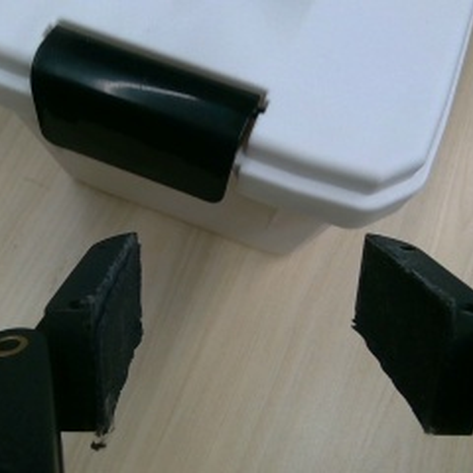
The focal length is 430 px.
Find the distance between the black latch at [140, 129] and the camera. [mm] Along the camera's viewing axis, the black latch at [140, 129] is 130 millimetres out.
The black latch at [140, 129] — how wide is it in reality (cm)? The true width of the black latch at [140, 129] is 3.7 centimetres.
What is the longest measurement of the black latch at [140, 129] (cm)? At full length, the black latch at [140, 129] measures close to 6.9 centimetres.
